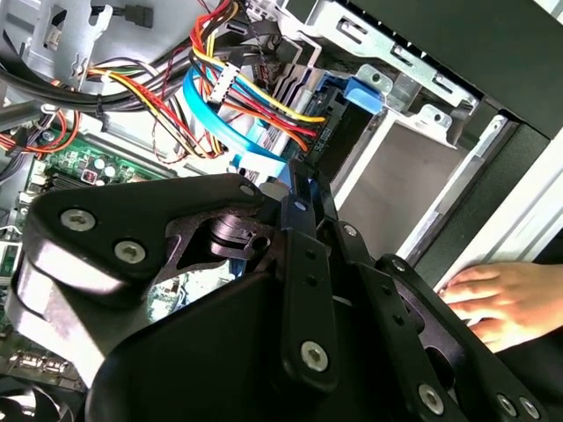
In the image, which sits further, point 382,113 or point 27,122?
point 27,122

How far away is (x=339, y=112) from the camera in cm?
15.9

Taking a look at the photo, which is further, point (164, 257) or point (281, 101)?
point (281, 101)

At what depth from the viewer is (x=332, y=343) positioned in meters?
0.069

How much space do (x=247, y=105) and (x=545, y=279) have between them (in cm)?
41.0

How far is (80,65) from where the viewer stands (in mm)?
221

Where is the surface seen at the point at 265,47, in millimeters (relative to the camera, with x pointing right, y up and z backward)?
(-10, 107, -230)

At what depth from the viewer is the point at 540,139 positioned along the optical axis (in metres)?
0.154

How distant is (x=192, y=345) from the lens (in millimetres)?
64

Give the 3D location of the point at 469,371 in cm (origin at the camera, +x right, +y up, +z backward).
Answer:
(4.8, -4.1, -8.7)

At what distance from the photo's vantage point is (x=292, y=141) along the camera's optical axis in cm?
16.7

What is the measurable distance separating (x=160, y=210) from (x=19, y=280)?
0.032 m

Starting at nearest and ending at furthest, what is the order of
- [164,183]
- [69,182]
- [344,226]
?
[164,183]
[344,226]
[69,182]

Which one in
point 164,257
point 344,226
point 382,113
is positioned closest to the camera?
point 164,257

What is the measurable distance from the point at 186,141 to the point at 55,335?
173 mm

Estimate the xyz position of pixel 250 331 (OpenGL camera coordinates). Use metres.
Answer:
(-0.006, -0.026, -0.072)

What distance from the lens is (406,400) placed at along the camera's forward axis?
0.209 feet

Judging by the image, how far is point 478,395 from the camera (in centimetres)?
8.1

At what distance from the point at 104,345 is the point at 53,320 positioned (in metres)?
0.017

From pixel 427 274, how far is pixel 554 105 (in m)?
0.094

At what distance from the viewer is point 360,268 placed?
10.0 cm

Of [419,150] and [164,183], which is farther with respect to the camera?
[419,150]

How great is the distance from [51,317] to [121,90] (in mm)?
211
